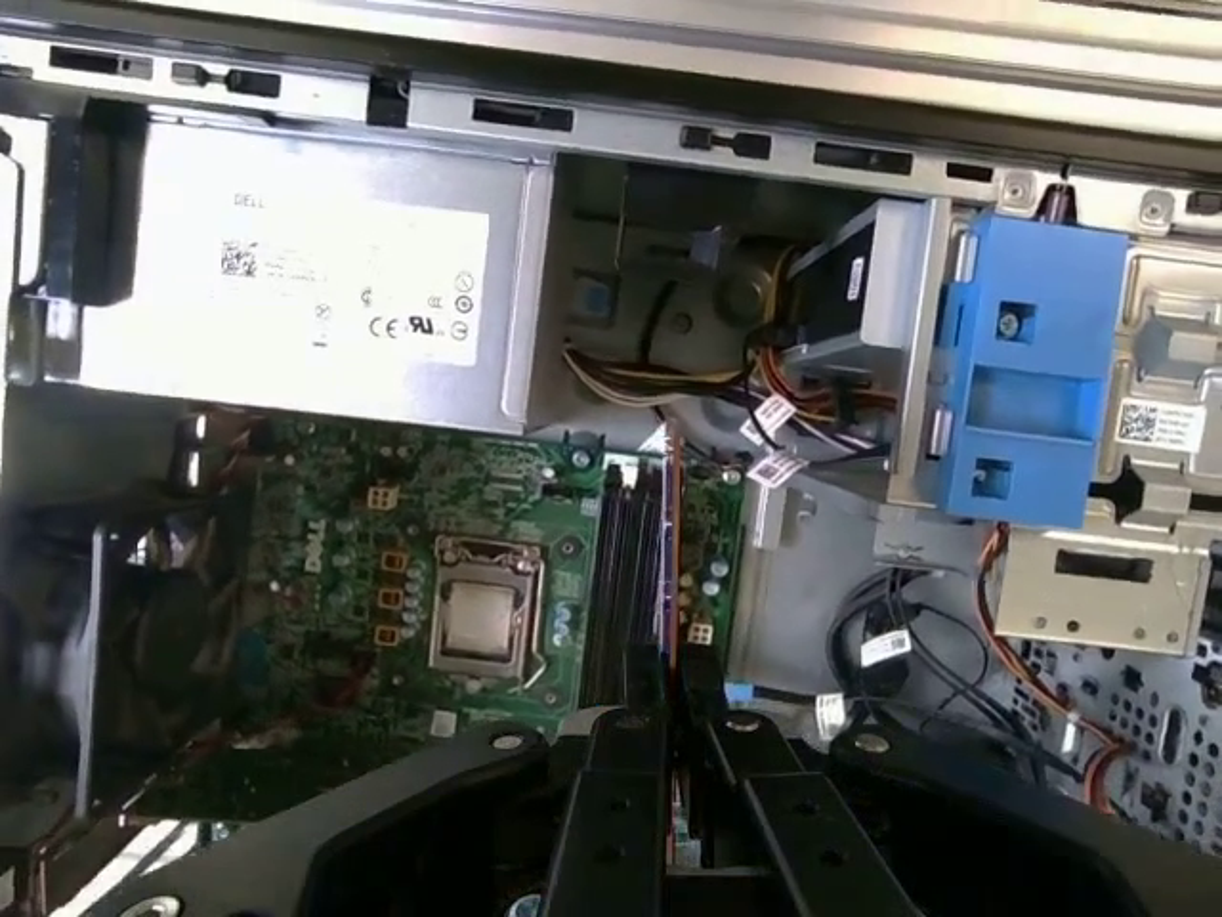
Input: Jaw opening for the processor socket at column 485, row 593?
Output: 2.0 inches
Input: Any idea how far the green motherboard at column 426, row 568 is from the processor socket at column 485, row 593?
Output: 1.2 inches
